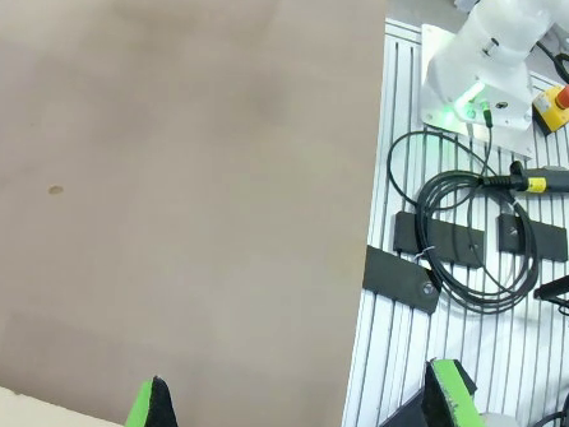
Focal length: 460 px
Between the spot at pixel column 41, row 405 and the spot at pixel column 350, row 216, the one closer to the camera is the spot at pixel column 41, row 405.
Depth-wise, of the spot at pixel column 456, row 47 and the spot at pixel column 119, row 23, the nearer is the spot at pixel column 119, row 23.
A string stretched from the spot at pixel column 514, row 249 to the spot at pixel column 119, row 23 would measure 70 cm.
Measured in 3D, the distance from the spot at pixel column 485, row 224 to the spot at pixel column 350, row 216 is 32 cm.
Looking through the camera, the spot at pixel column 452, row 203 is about 71 cm away.
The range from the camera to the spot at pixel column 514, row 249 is 70 cm.
